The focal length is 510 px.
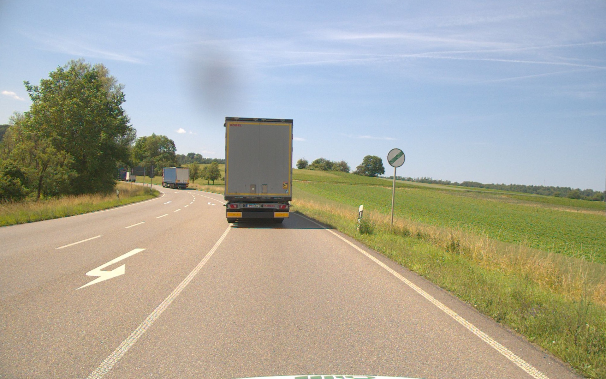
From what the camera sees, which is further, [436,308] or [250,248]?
[250,248]

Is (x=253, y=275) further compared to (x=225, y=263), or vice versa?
(x=225, y=263)

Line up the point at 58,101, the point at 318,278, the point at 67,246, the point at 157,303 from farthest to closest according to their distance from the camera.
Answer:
the point at 58,101
the point at 67,246
the point at 318,278
the point at 157,303

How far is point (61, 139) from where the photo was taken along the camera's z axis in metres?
49.3

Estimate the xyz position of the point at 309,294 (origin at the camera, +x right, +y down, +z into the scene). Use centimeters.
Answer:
(2, 149, 735)

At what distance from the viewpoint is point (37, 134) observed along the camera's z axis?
5088cm

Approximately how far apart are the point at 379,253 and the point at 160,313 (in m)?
7.03

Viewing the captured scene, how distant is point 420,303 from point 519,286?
1.84 metres

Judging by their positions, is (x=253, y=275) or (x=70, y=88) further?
(x=70, y=88)

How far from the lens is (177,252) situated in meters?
11.9

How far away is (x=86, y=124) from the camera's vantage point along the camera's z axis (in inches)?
2211

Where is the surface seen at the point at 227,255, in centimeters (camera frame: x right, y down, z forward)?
(-181, 149, 1150)

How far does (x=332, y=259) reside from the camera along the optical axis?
11.2m

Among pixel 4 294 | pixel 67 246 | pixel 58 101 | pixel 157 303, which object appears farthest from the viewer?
pixel 58 101

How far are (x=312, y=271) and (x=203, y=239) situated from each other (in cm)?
599

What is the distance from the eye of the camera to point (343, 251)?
1259 centimetres

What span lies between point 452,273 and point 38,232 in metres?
13.1

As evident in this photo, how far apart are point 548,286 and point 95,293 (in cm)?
758

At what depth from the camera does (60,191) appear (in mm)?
46405

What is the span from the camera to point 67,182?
1790 inches

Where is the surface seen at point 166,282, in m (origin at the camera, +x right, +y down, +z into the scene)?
(-2.27, 1.47, 8.17)

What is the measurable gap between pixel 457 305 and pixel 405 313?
90cm

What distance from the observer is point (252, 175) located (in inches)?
733
